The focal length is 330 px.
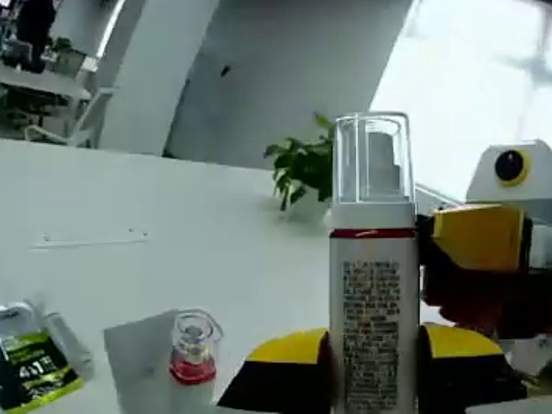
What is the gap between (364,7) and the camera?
2516mm

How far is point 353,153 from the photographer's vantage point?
0.358 ft

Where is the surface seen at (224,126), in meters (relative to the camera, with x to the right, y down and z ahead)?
(-0.568, -0.830, 3.419)

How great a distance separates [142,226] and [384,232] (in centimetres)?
69.9

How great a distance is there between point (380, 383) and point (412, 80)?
2687 mm

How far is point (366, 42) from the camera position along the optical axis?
2.518 m

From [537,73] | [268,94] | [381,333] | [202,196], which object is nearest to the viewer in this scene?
[381,333]

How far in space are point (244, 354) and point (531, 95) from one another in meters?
2.481

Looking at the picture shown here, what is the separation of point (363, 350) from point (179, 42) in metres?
3.172

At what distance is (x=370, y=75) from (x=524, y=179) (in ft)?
8.680

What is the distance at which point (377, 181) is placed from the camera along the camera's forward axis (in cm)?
10.6

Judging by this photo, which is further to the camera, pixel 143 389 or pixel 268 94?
pixel 268 94

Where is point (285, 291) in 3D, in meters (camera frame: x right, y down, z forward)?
(0.014, 0.173, 0.661)

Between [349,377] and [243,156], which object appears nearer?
[349,377]

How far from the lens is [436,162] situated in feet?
7.365

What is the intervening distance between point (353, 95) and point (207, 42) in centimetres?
214.6

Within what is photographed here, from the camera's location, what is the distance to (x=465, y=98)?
207.0cm

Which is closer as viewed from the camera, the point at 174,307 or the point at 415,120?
the point at 174,307

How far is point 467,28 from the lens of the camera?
2.006m

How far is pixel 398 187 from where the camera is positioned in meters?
0.103

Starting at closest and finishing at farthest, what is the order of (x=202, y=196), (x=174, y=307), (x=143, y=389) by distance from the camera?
(x=143, y=389) < (x=174, y=307) < (x=202, y=196)

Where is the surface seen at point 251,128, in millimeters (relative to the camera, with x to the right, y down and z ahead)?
(-264, -768, 3213)

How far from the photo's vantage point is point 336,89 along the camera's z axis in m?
2.687
